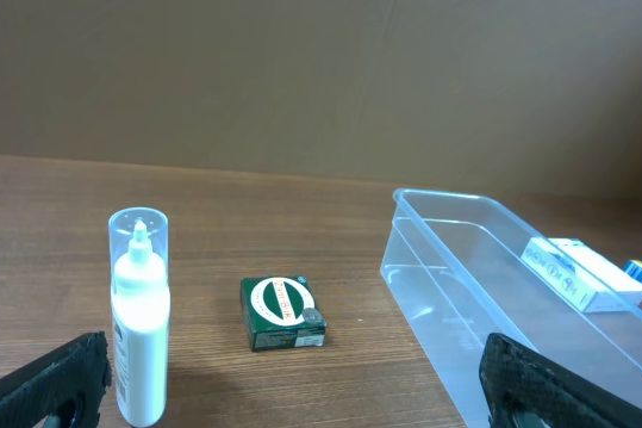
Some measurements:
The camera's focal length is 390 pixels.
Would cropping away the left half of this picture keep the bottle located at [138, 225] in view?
no
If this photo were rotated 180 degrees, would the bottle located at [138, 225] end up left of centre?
no
